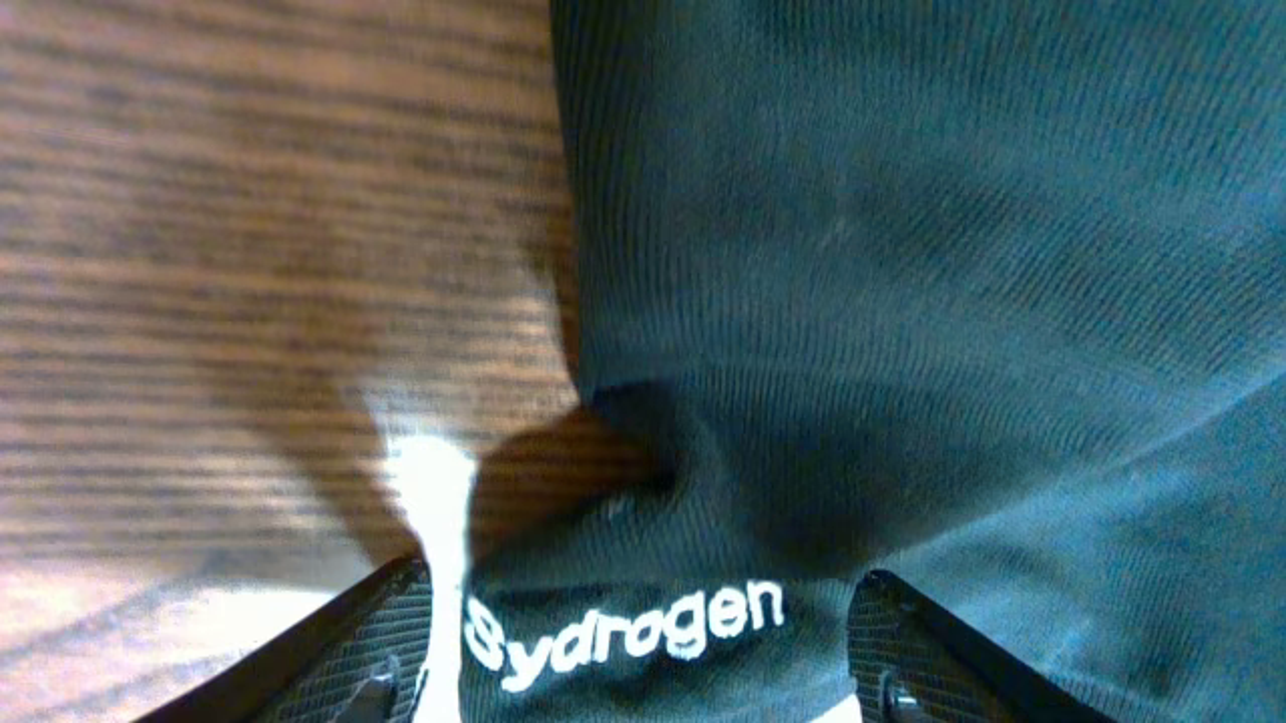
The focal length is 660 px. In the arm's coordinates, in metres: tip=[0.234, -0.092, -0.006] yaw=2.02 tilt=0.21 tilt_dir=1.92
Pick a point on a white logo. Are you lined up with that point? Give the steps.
White logo: pixel (573, 649)
Spot straight below the gripper: (639, 594)
Offset right in the image ≈ -0.011 m
Offset up in the image ≈ -0.002 m
Image right, in the arm's axes = (cos(yaw), sin(yaw)) = (cos(2.02), sin(2.02)) = (-0.434, 0.901)
Image up, in the arm's axes = (-sin(yaw), cos(yaw)) = (-0.901, -0.434)
Move = offset right × image right + offset up × image up = -0.011 × (-0.434, 0.901) + (-0.002) × (-0.901, -0.434) = (0.007, -0.009) m
New position = tip + move = (0.234, -0.092) + (0.007, -0.009) = (0.241, -0.101) m
Distance to move = √(0.007² + (-0.009)²) = 0.011 m
Lined up (within 0.02 m)? 0.011 < 0.02, so yes
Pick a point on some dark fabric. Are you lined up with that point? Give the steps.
Dark fabric: pixel (931, 209)
Spot straight below the gripper: (639, 594)
Offset right in the image ≈ 0.035 m
Offset up in the image ≈ 0.055 m
Image right, in the arm's axes = (cos(yaw), sin(yaw)) = (cos(2.02), sin(2.02)) = (-0.434, 0.901)
Image up, in the arm's axes = (-sin(yaw), cos(yaw)) = (-0.901, -0.434)
Move = offset right × image right + offset up × image up = 0.035 × (-0.434, 0.901) + 0.055 × (-0.901, -0.434) = (-0.065, 0.008) m
New position = tip + move = (0.234, -0.092) + (-0.065, 0.008) = (0.169, -0.084) m
Distance to move = √((-0.065)² + 0.008²) = 0.065 m
Lined up (within 0.02 m)? 0.065 ≥ 0.02, so no
